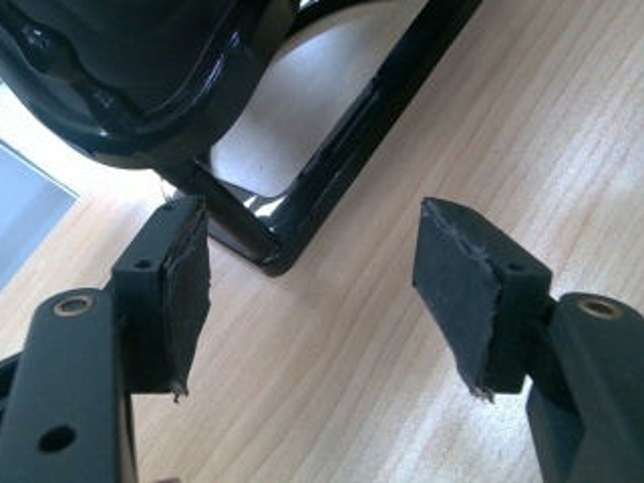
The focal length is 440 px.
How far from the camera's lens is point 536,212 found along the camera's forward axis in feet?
0.60

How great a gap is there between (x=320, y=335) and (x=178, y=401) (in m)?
0.09

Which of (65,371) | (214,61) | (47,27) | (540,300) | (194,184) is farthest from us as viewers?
(194,184)

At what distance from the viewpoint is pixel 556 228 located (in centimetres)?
17.5

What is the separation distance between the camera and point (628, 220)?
6.44 inches

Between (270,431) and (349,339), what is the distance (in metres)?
0.05

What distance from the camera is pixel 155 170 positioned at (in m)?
0.18

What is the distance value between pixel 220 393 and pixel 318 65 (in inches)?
9.75

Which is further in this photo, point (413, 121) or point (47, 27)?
point (413, 121)

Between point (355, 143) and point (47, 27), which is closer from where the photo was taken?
point (47, 27)

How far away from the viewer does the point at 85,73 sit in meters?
0.15

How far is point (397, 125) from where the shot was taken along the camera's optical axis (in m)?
0.25

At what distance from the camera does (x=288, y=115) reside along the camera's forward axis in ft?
1.04

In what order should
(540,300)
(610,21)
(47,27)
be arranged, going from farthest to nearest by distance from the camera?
1. (610,21)
2. (47,27)
3. (540,300)

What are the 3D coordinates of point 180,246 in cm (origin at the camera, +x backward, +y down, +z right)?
(-9.0, 0.1, -3.0)

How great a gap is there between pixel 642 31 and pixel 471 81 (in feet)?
0.23

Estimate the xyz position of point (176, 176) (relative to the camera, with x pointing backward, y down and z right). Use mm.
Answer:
(-184, -28, -63)

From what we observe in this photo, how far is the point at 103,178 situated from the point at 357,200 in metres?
0.33

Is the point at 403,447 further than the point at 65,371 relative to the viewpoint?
Yes

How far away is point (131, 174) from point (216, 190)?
260 millimetres

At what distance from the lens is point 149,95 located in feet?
0.54

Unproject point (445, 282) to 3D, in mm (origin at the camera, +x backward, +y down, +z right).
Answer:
(-103, 9, 28)

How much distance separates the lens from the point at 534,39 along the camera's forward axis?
0.24m
